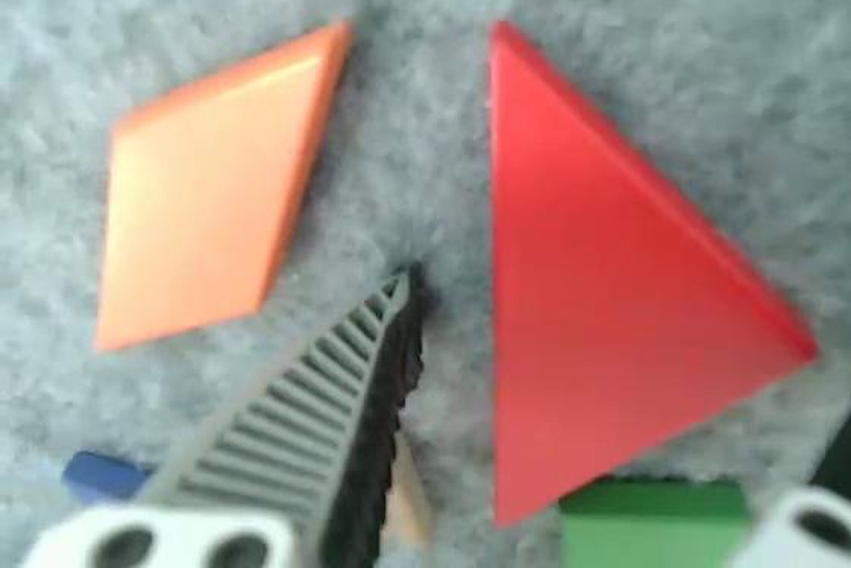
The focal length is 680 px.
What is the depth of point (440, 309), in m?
0.114
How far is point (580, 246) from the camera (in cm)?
9.3
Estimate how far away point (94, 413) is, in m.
0.140
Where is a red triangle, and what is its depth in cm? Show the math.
Pixel: (592, 280)
Edge pixels: (493, 273), (757, 270)
Span in the image = sqrt((757 - 493)^2 + (273 - 270)^2) = 264 px
Actual span ≈ 3.7 cm
Depth = focal length * actual span / span in the image = 680 * 3.7 / 264 = 9.5 cm
